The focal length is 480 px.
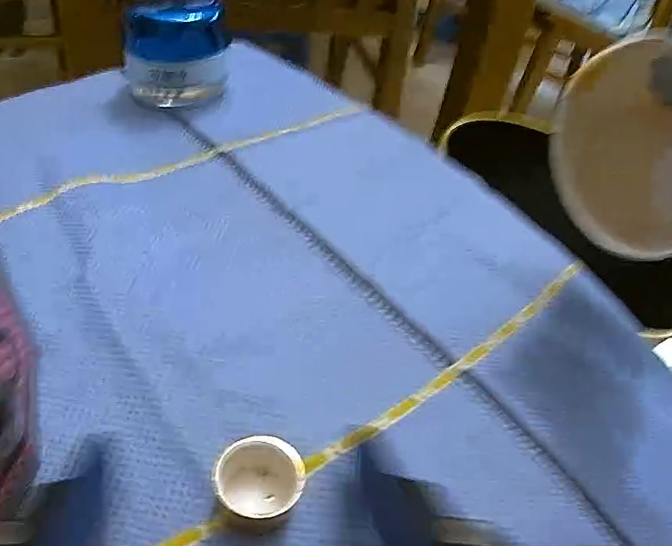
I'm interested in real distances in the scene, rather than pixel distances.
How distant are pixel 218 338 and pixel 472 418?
3.59 inches

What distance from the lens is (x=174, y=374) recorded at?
0.143 m

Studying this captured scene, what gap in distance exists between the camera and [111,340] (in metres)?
0.146

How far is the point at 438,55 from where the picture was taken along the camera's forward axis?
6.047ft

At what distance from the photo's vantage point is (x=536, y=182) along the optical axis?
1.486 ft

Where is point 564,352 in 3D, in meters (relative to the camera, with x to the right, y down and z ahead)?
(0.099, 0.030, 0.188)

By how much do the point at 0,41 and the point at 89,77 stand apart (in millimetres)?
972

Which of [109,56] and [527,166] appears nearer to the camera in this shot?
[527,166]

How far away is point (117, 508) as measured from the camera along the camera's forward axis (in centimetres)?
10.9

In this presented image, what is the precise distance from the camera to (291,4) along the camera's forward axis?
2.147ft

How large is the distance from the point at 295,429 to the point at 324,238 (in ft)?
0.293

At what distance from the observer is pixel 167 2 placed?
24.5 cm

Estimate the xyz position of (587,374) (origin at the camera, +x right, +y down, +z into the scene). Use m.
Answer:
(0.110, 0.039, 0.183)

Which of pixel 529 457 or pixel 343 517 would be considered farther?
pixel 529 457

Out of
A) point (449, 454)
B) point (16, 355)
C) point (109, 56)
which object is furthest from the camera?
point (109, 56)

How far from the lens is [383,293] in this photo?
188 millimetres

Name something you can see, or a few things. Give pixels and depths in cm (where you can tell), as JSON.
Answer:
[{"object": "paper cup", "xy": [648, 148]}, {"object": "bin", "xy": [514, 171], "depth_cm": 44.7}, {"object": "blue tablecloth", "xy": [225, 281], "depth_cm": 17.5}, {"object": "blue-lidded jar", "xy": [174, 50], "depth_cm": 23.9}, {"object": "small white cap", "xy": [259, 485], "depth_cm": 11.9}]

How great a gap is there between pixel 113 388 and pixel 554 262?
0.687 feet
